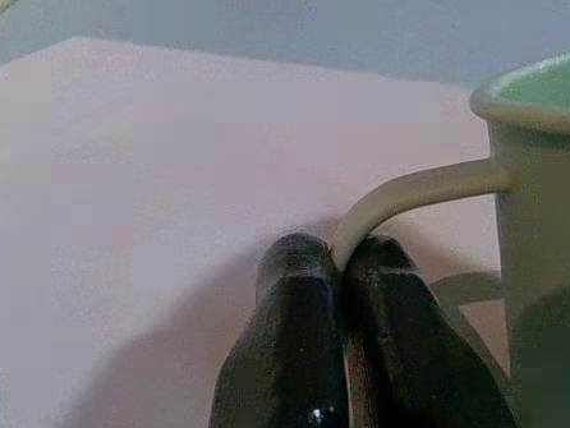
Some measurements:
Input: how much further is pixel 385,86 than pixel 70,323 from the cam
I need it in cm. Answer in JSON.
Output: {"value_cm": 7.6}
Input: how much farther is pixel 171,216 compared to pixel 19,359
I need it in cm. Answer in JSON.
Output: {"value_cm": 3.4}
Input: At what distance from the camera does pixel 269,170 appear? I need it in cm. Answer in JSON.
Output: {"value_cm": 18.3}
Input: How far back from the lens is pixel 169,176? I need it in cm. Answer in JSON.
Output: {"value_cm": 18.2}
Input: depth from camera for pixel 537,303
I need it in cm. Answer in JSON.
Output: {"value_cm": 8.4}
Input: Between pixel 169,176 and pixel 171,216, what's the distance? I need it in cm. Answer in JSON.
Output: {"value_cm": 2.0}
